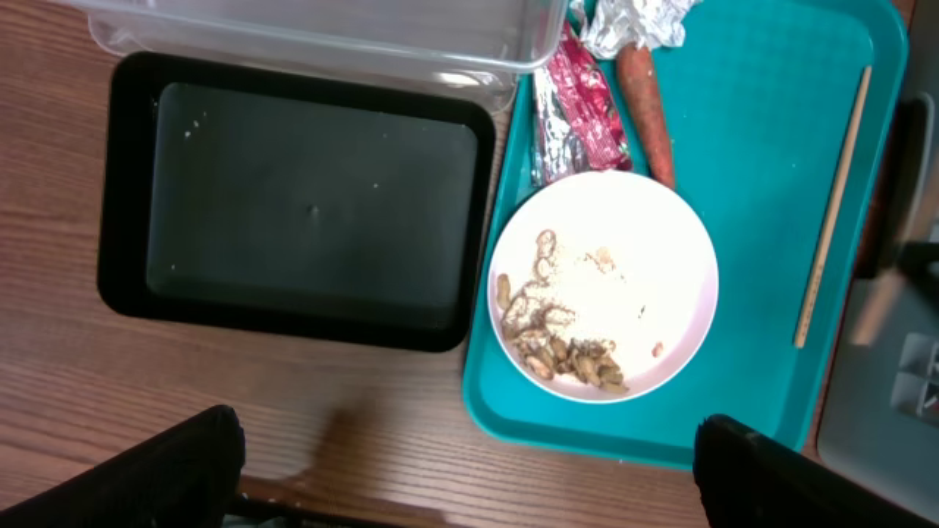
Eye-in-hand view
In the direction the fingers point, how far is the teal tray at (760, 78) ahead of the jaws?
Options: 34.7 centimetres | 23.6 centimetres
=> 34.7 centimetres
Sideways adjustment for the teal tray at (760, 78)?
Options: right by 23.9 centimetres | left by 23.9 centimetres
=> right by 23.9 centimetres
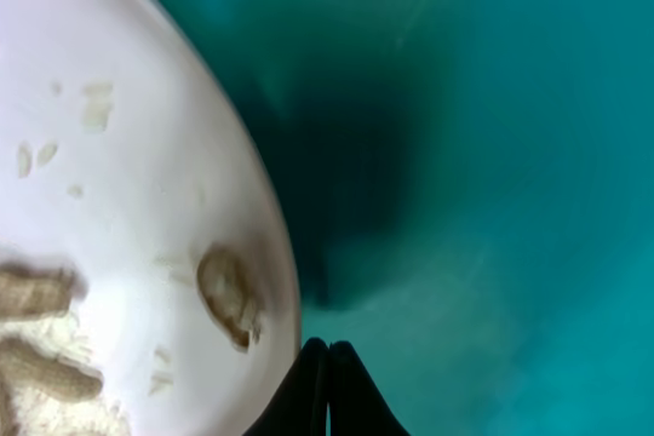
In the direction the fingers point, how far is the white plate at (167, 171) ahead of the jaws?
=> 1.5 centimetres.
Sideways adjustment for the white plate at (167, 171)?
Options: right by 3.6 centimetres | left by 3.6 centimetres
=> left by 3.6 centimetres
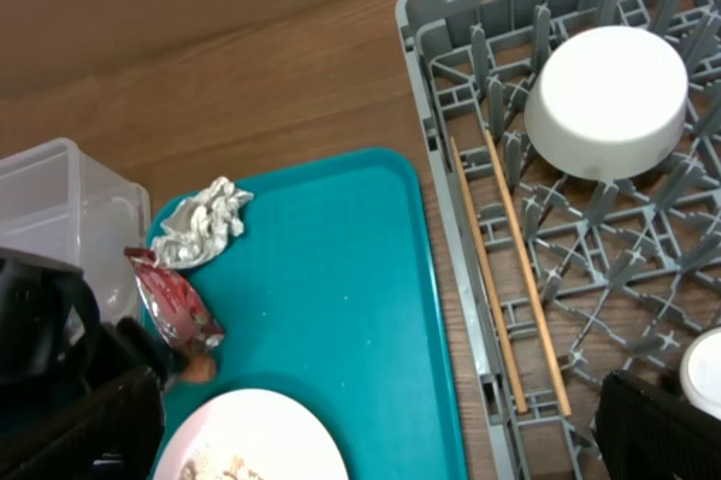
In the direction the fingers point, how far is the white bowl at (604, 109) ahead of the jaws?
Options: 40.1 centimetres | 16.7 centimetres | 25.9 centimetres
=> 25.9 centimetres
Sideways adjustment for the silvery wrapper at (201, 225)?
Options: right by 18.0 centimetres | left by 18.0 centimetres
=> left by 18.0 centimetres
